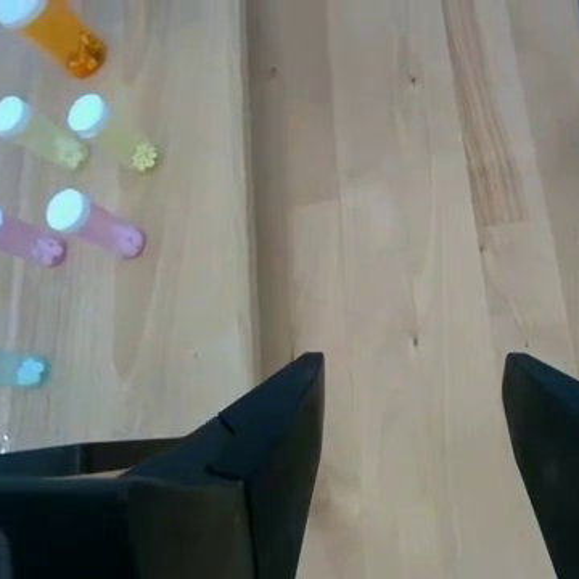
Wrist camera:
Along the gripper's pointing direction, the orange bottle near column 47, row 26 lies ahead of the fingertips by 0.323 meters.
The side-to-side move that centers the gripper on the small bottle near column 23, row 126 is 0.240 meters to the left.
Projected onto the approach axis, the distance from the fingertips to the white cap near column 68, row 209 comes to 0.211 meters.
The small bottle near column 23, row 126 lies ahead of the gripper tips, along the gripper axis, by 0.266 meters.
For alignment with the orange bottle near column 47, row 26, the direction of travel is left.
